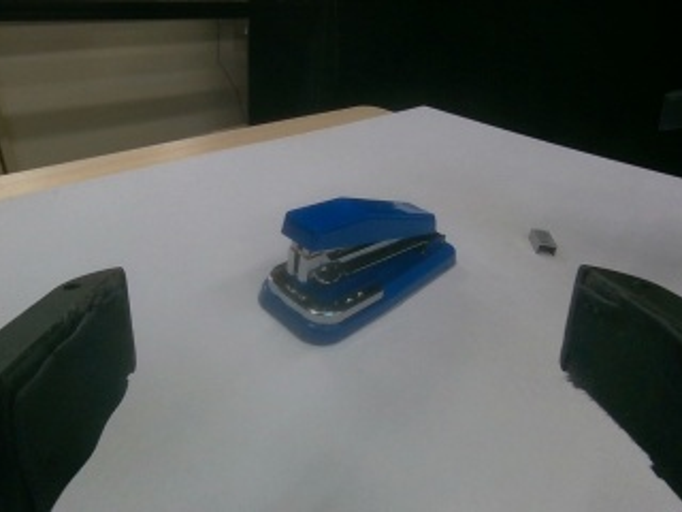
What's the distance to pixel column 218, row 346 from the camera position? Answer in a sentence. Answer: Relative to the camera, pixel column 218, row 346 sits at a depth of 23 cm.
So how far away from us is pixel column 674, row 306 in this picture? Answer in a sentence. Answer: The depth of pixel column 674, row 306 is 7 cm.
Find the depth of pixel column 346, row 35. Answer in a sentence. Answer: As far as I can tell, pixel column 346, row 35 is 124 cm from the camera.
Camera distance of pixel column 5, row 370? Answer in a sentence. Answer: Looking through the camera, pixel column 5, row 370 is about 5 cm away.
How far into the scene is pixel column 248, row 491, counting from the camera? Answer in a sentence. Answer: In camera coordinates, pixel column 248, row 491 has a depth of 17 cm.
